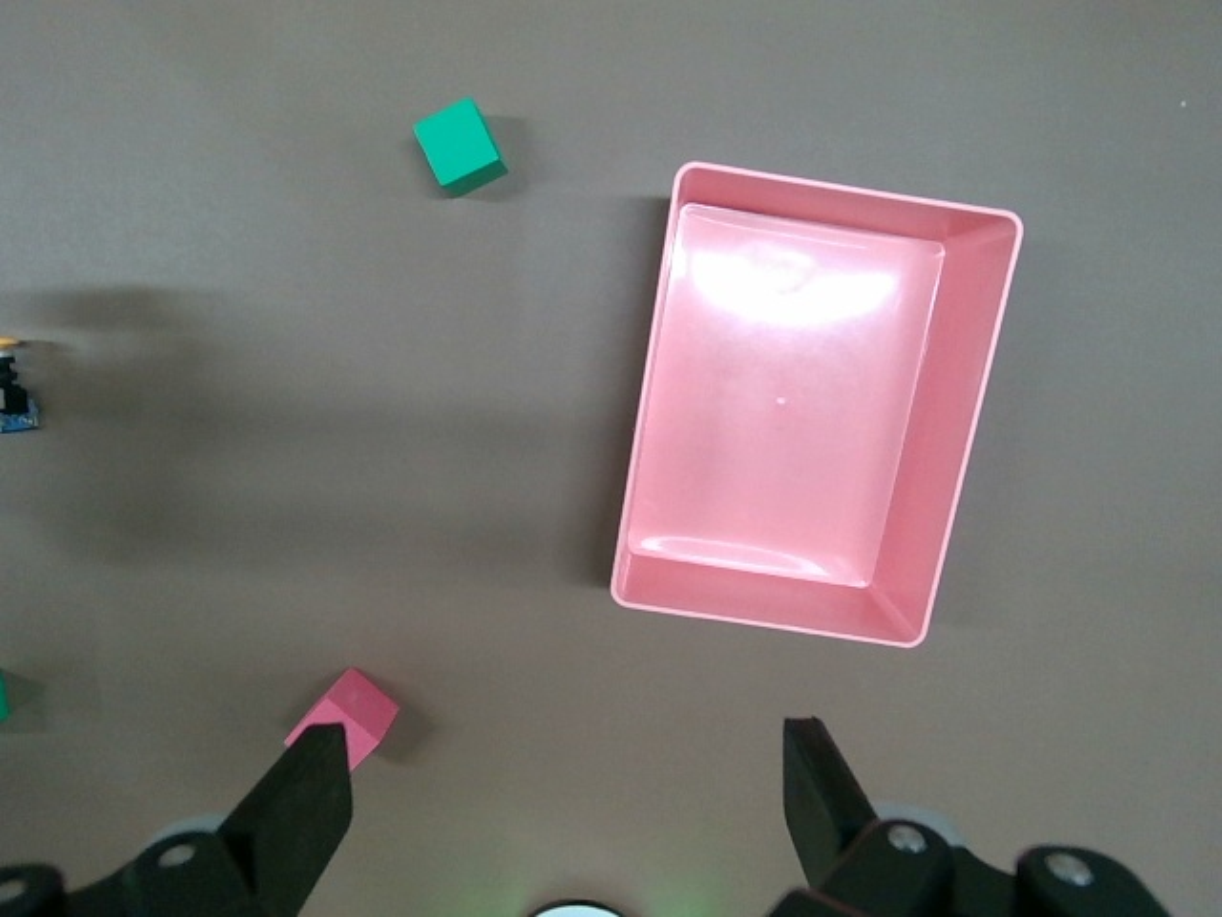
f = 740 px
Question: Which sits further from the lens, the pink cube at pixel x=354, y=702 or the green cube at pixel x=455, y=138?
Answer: pink cube

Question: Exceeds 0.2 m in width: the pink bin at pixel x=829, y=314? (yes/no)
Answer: Yes

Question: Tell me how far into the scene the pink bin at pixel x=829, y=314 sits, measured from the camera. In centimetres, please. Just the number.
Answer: 60.7

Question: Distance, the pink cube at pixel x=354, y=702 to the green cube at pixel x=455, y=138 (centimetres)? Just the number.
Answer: 47.4

